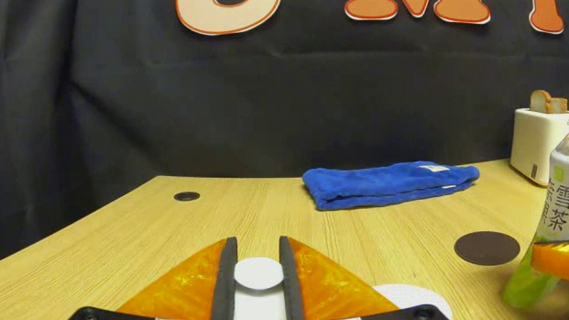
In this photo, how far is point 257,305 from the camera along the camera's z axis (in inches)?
4.04

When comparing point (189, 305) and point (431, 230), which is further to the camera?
point (431, 230)

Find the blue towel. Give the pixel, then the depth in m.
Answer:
(386, 183), 0.560 m

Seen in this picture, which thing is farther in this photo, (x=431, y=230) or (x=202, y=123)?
(x=202, y=123)

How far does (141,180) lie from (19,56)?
0.509 m

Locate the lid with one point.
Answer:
[257, 273]

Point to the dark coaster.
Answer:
(486, 248)

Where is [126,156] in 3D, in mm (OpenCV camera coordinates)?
(-437, 2, 737)

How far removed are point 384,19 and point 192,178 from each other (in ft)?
2.117

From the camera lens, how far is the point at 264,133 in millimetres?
689

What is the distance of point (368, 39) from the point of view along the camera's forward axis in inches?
22.75

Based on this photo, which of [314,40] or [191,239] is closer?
[191,239]

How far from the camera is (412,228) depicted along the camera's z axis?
1.421 ft

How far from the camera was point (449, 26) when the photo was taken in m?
0.532

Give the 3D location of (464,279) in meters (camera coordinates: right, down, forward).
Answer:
(0.217, 0.172, 0.278)

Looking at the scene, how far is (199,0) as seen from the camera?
1.937 feet

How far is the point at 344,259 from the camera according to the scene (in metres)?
0.375

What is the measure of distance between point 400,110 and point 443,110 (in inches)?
4.27

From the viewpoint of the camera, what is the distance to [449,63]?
1.858ft

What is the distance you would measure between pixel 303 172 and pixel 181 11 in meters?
0.549
